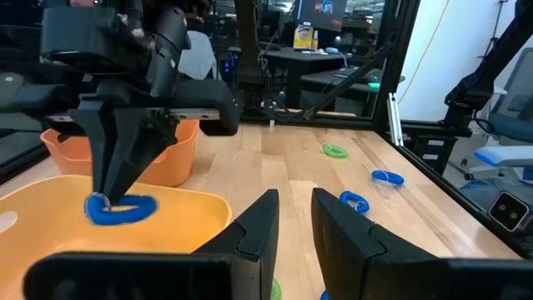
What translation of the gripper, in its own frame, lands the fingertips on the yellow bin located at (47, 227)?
Left: 0.239 meters; down: 0.111 meters; forward: 0.134 meters
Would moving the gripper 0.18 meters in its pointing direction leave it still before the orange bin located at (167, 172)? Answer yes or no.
Yes
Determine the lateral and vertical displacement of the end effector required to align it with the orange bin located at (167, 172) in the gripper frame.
Left: 0.162 meters; down: 0.109 meters
